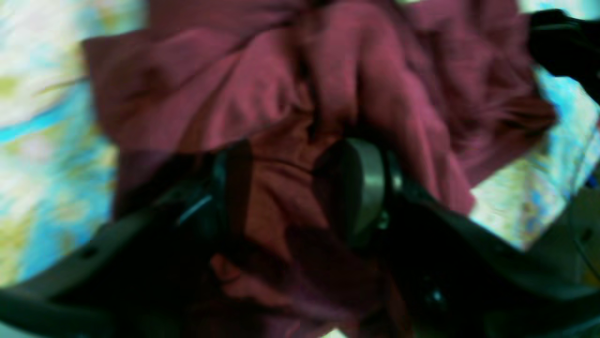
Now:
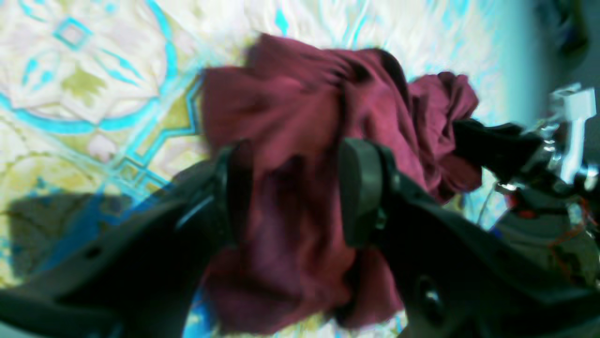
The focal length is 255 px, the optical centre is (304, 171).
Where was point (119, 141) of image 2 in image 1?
[48, 141]
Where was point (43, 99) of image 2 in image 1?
out of view
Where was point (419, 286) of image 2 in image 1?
on the gripper
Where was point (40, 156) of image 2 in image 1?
out of view
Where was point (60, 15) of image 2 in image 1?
out of view
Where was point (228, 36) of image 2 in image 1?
out of view
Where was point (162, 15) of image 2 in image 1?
out of view
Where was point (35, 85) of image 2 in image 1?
out of view
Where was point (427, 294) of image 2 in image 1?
on the gripper
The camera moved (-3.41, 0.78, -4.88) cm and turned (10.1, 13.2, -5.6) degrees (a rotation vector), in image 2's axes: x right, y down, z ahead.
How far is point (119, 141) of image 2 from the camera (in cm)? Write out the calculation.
In image 1: (48, 141)
Lens distortion: small
Without the rotation = (48, 141) rotated by (-10.1, -13.2, 5.6) degrees = (-98, 148)
Parallax in x = -98 − 119 = -217 px
Pixels from centre = -98 − 304 = -402 px
Depth = (focal length × move right − pixels from centre × move ahead) ÷ parallax = (255 × (-3.41) − (-402) × (-4.88)) ÷ (-217) = (-869.55 − 1961.76) ÷ (-217) = -2831.31 ÷ (-217) = 13.0 cm
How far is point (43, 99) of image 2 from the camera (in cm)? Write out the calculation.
In image 1: out of view, so can't triangulate
Depth by eye ≈ 11.0 cm
